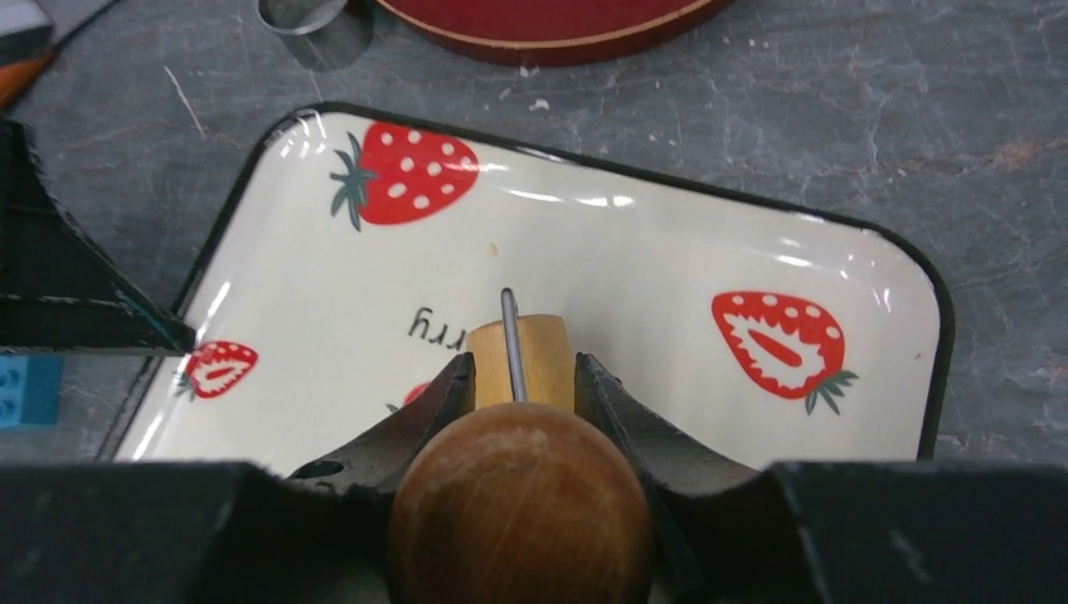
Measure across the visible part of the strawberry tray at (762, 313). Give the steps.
True size: about 36.9 cm
Opposite edges: (191, 278), (950, 346)
Apparent size = sqrt((950 - 191)^2 + (346 - 278)^2) = 762 px
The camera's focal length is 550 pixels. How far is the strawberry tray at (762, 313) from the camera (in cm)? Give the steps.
Depth = focal length * true size / apparent size = 550 * 36.9 / 762 = 26.6 cm
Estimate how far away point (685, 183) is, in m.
0.269
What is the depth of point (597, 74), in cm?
30.0
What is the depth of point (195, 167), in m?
0.327
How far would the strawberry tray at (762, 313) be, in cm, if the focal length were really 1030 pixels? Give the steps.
Depth = focal length * true size / apparent size = 1030 * 36.9 / 762 = 49.9 cm
